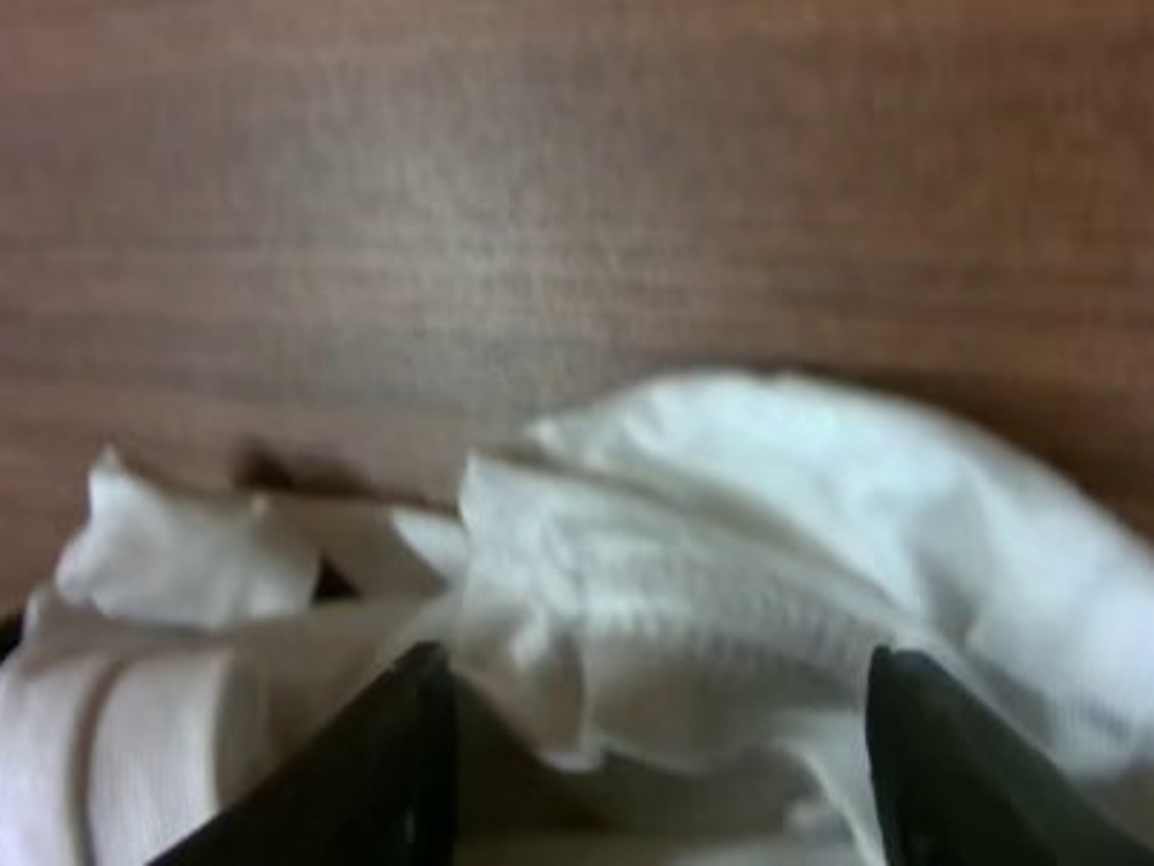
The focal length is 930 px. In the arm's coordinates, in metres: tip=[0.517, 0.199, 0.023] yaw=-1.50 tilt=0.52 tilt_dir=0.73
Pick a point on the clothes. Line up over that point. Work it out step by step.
Clothes: pixel (721, 550)
Where the gripper would land: (710, 657)
Offset right in the picture ≈ 0.000 m
Offset up in the picture ≈ 0.011 m
Picture right, in the arm's axes = (cos(yaw), sin(yaw)) = (cos(-1.50), sin(-1.50)) = (0.071, -0.997)
Picture up, in the arm's axes = (-sin(yaw), cos(yaw)) = (0.997, 0.071)
Move = offset right × picture right + offset up × picture up = 0.000 × (0.071, -0.997) + 0.011 × (0.997, 0.071) = (0.011, 0.001) m
Target = tip + move = (0.517, 0.199) + (0.011, 0.001) = (0.528, 0.200) m
Distance to move = √(0.011² + 0.001²) = 0.011 m
Lined up already (within 0.02 m)? 0.011 < 0.02, so yes
